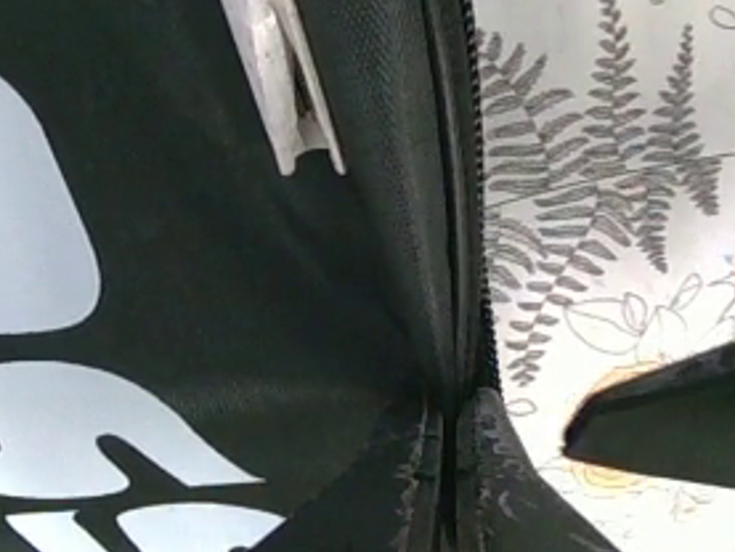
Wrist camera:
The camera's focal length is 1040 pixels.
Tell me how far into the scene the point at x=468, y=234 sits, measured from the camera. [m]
0.133 m.
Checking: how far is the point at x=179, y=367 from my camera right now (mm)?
201 mm.
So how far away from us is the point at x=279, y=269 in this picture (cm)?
19.0 cm.
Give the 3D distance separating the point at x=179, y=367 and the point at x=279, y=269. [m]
0.029 m.
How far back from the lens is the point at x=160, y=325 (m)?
0.197 m.
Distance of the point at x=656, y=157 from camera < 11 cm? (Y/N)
N.
